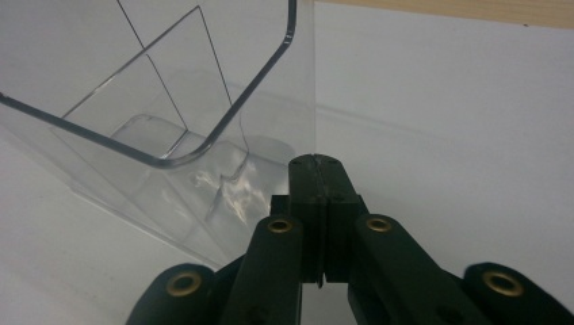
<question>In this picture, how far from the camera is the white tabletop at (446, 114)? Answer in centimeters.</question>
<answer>About 16.3cm.</answer>
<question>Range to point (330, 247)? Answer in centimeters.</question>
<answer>About 7.7cm.</answer>
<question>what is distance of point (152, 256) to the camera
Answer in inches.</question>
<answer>About 5.2in.</answer>
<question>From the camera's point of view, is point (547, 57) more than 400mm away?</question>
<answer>No.</answer>
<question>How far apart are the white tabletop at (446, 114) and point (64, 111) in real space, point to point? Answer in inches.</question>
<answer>About 9.6in.</answer>
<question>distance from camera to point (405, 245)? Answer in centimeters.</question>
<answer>About 6.2cm.</answer>
